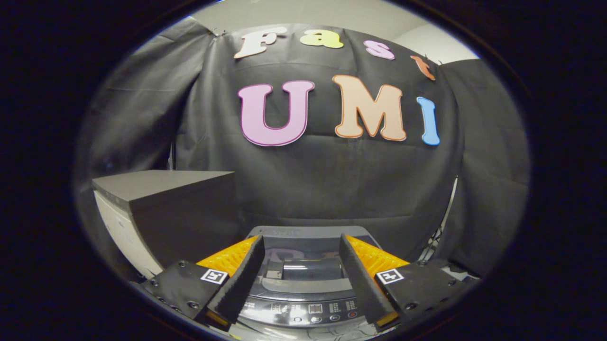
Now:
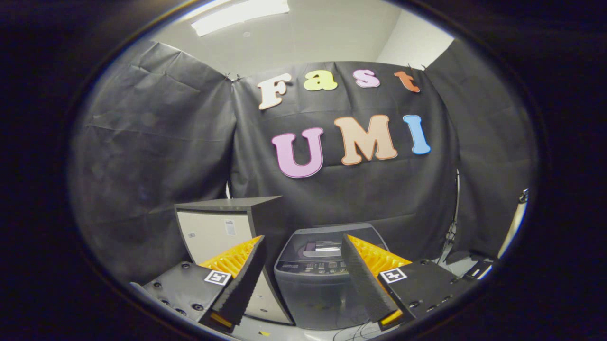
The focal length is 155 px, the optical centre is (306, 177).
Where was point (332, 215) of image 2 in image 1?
[307, 206]
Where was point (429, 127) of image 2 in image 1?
[441, 118]
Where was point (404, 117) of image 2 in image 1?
[418, 98]
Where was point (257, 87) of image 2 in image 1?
[240, 38]
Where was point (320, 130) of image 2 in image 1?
[311, 84]
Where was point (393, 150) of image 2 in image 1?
[402, 132]
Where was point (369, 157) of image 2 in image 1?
[372, 132]
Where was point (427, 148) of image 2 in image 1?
[437, 140]
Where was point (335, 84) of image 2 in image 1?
[340, 44]
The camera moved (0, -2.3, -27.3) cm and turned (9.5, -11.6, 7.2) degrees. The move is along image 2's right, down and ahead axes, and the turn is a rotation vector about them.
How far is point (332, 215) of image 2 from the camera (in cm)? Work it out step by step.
Same point in image 1: (307, 206)
Lens distortion: too large to triangulate
Estimated depth: about 82.1 cm
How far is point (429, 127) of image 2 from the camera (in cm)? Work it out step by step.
Same point in image 1: (441, 118)
Lens distortion: too large to triangulate
Estimated depth: about 71.2 cm
